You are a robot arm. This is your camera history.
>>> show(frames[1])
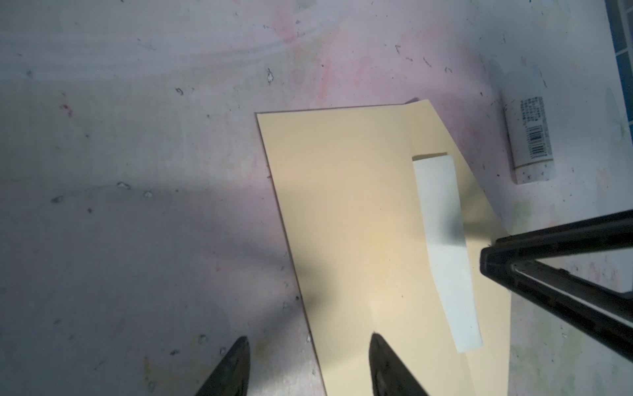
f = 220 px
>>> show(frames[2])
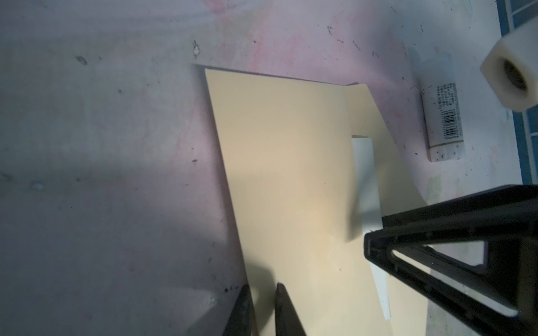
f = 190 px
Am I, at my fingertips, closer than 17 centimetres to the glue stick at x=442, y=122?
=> No.
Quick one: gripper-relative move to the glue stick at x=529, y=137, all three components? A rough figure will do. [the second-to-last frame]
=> 20 centimetres right, 6 centimetres up, 14 centimetres forward.
